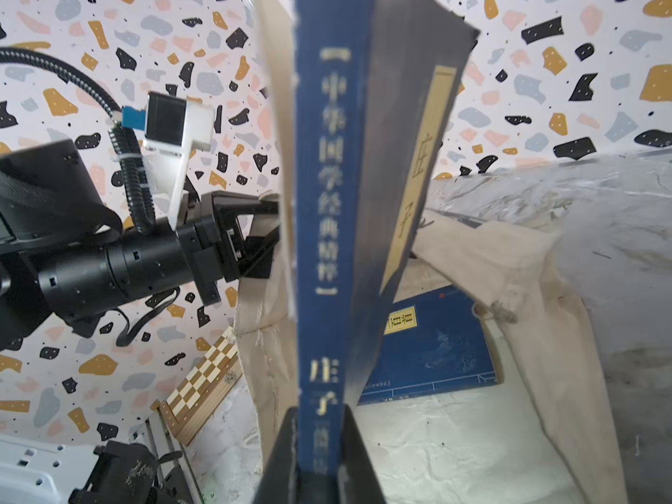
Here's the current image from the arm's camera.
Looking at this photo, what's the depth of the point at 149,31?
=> about 63.5 cm
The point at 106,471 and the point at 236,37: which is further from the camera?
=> the point at 236,37
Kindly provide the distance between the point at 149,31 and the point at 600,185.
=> about 86.2 cm
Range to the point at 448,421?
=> about 35.0 cm
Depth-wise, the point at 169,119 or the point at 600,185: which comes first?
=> the point at 169,119
